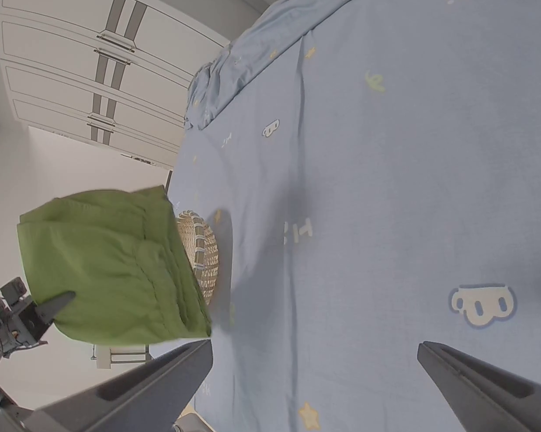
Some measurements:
Question: Please give distance of the spot at x=223, y=89 from the spot at x=388, y=301. (Unit: inches) Answer in a sentence.
Answer: As the crow flies, the spot at x=223, y=89 to the spot at x=388, y=301 is 32.0 in.

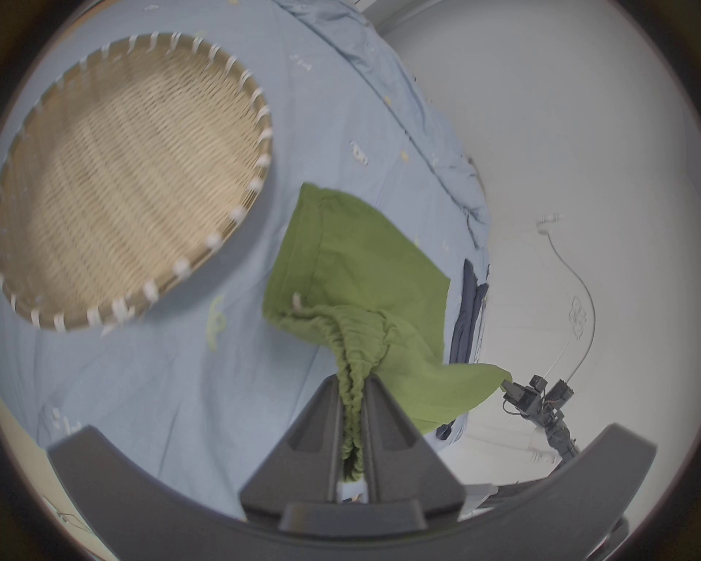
Question: Please give distance of the spot at x=203, y=167 from the spot at x=268, y=210. (Unit: inches) Answer in a sentence.
Answer: As the crow flies, the spot at x=203, y=167 to the spot at x=268, y=210 is 3.4 in.

